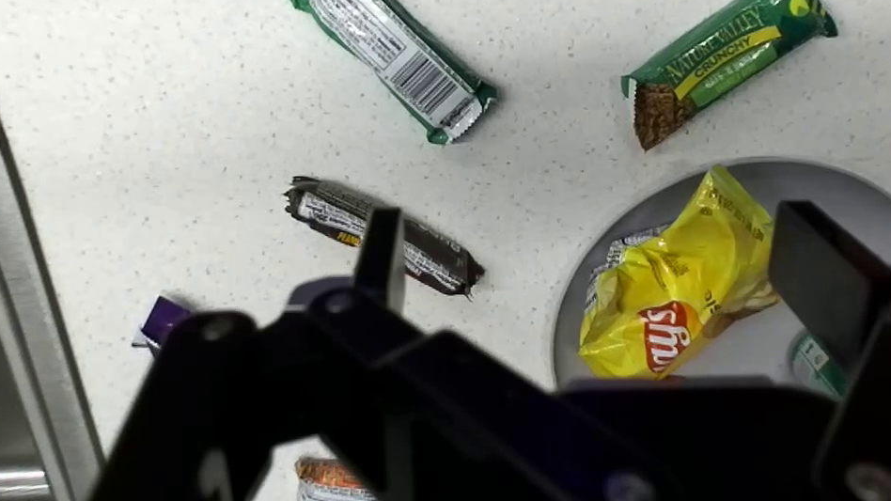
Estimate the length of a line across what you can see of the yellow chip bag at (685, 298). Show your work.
Physical size ≈ 7.7 cm
Endpoints: (636, 245), (718, 334)
Apparent size = √((718 - 636)² + (334 - 245)²) = 121 px
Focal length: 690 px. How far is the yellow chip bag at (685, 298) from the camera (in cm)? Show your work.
Depth = focal length × physical size / apparent size = 690 × 7.7 / 121 = 43.9 cm
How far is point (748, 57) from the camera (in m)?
0.400
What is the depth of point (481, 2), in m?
0.404
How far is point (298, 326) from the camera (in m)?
0.115
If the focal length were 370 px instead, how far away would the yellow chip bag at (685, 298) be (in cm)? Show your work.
Depth = focal length × physical size / apparent size = 370 × 7.7 / 121 = 23.5 cm
